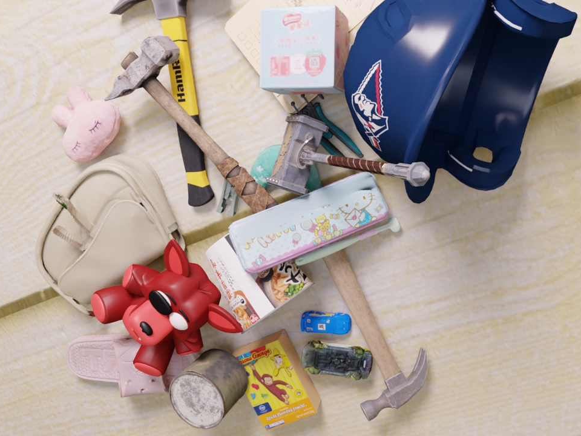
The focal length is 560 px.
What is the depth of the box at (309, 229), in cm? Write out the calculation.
Edges: (235, 251), (381, 194)
Physical size ≈ 20.9 cm
Size in pixels = sqrt((381 - 235)^2 + (251 - 194)^2) = 157 px
Distance from the camera = focal length * physical size / size in pixels = 560 * 20.9 / 157 = 74.5 cm
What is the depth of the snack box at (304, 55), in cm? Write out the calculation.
Edges: (260, 48), (349, 48)
Physical size ≈ 11.0 cm
Size in pixels = 349 - 260 = 89 px
Distance from the camera = focal length * physical size / size in pixels = 560 * 11.0 / 89 = 69.2 cm
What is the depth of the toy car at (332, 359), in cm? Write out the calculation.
Edges: (301, 355), (372, 365)
Physical size ≈ 10.6 cm
Size in pixels = sqrt((372 - 301)^2 + (365 - 355)^2) = 72 px
Distance from the camera = focal length * physical size / size in pixels = 560 * 10.6 / 72 = 82.4 cm
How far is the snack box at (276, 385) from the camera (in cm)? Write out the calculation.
Edges: (256, 340), (296, 420)
Physical size ≈ 13.6 cm
Size in pixels = sqrt((296 - 256)^2 + (420 - 340)^2) = 89 px
Distance from the camera = focal length * physical size / size in pixels = 560 * 13.6 / 89 = 85.6 cm
